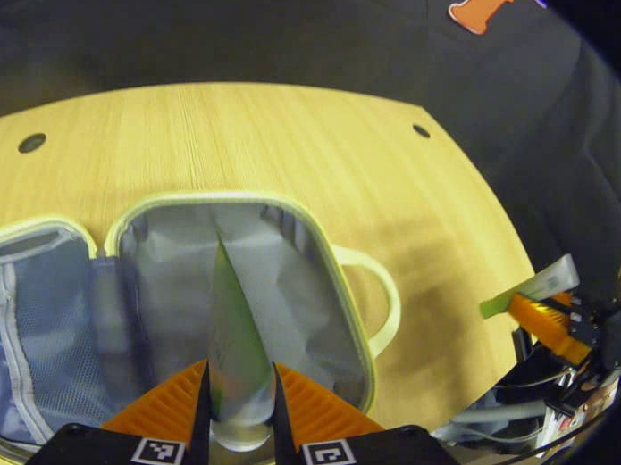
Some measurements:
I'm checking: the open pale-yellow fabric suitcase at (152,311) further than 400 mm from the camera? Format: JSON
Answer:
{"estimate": false}
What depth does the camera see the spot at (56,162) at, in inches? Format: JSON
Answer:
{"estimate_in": 11.1}
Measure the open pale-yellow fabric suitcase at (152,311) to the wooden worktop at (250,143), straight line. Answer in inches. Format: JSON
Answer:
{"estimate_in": 12.9}
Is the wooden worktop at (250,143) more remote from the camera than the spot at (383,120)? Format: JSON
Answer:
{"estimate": false}
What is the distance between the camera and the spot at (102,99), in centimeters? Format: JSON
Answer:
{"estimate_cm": 38.2}
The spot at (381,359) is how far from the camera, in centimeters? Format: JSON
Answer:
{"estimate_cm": 29.4}
